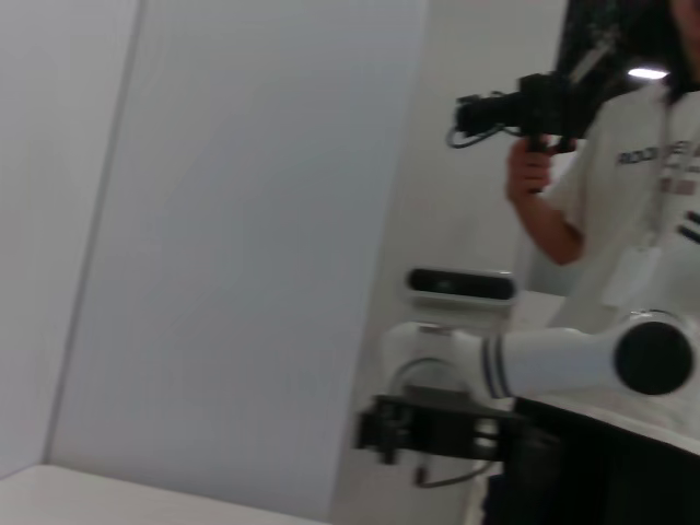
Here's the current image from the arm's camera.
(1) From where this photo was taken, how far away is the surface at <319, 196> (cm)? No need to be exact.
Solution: 91 centimeters.
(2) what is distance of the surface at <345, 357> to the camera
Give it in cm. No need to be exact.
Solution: 88 centimeters.
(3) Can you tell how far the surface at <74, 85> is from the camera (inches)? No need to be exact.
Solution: 32 inches.
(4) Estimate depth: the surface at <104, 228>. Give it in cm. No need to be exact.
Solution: 91 centimeters.
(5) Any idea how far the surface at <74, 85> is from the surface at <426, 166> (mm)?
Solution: 1258 millimeters.
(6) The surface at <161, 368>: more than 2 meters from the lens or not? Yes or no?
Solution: No.
